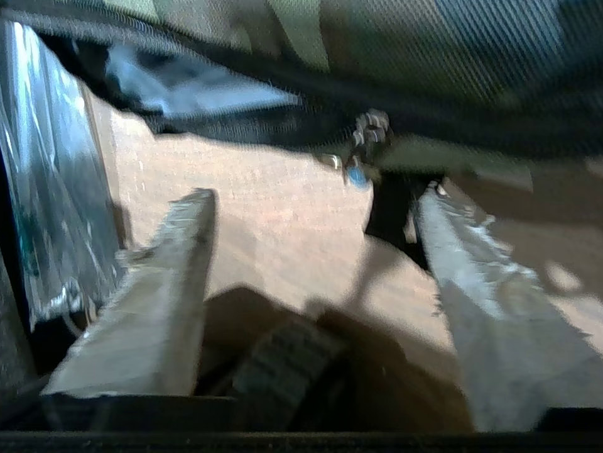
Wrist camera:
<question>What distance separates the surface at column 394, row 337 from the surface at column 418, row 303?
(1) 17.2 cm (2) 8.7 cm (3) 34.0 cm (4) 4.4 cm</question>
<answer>4</answer>
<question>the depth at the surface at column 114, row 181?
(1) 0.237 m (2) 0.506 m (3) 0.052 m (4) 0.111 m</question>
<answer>2</answer>
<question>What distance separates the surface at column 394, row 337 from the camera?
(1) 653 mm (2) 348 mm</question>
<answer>2</answer>
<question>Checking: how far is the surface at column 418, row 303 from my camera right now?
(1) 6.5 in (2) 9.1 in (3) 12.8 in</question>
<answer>3</answer>
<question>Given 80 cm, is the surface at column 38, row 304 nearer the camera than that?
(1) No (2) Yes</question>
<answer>2</answer>
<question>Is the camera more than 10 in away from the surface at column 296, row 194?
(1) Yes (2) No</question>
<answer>1</answer>
